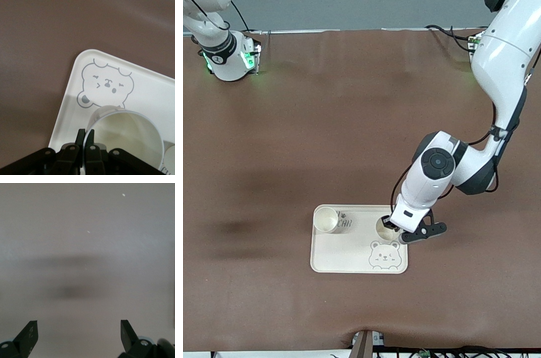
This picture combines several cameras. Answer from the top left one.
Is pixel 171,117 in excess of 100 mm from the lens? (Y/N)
Y

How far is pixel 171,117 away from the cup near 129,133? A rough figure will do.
Best guess: 14 cm.

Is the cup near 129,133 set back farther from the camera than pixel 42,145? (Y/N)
N

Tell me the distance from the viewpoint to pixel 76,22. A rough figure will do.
Maybe 25 cm.

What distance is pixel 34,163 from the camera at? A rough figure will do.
The camera is 10 cm from pixel 34,163.

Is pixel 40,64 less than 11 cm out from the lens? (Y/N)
N

